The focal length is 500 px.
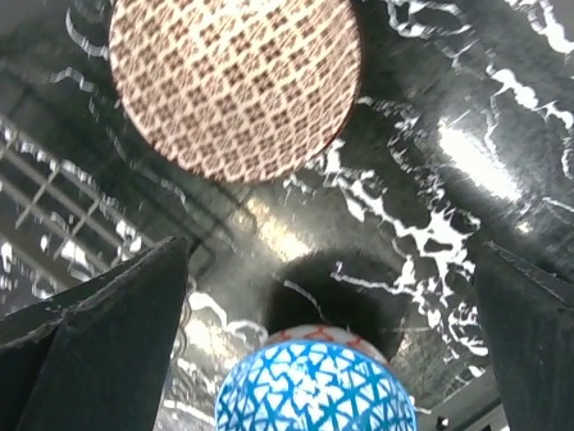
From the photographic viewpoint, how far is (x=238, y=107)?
0.24m

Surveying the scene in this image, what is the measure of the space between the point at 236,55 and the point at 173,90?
0.114 feet

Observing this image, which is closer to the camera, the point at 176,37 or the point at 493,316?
the point at 493,316

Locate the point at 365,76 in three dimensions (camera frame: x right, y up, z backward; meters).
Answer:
(0.044, 0.078, -0.277)

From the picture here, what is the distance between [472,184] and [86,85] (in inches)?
9.35

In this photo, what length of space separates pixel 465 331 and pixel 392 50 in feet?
0.60

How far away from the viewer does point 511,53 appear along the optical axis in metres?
0.26

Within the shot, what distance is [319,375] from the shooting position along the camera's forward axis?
0.885ft

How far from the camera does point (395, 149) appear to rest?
0.29m

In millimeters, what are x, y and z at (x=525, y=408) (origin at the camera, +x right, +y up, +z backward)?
(52, -42, -107)

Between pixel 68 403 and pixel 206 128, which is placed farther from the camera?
pixel 206 128

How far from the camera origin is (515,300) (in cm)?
11.1

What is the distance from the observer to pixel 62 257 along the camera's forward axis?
353mm

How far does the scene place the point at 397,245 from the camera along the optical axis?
30.9 cm

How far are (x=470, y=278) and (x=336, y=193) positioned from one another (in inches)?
3.96

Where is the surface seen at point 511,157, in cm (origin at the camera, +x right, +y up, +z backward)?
(13.0, 3.4, -27.7)

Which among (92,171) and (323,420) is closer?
(323,420)

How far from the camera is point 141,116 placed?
24.6cm

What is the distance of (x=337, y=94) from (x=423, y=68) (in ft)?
0.24

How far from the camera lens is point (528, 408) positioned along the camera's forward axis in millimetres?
106

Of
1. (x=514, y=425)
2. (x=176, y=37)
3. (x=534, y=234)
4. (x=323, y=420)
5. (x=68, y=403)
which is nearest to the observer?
(x=68, y=403)

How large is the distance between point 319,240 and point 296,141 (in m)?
0.10

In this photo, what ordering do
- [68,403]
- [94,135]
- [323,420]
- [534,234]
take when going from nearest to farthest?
[68,403] → [323,420] → [534,234] → [94,135]
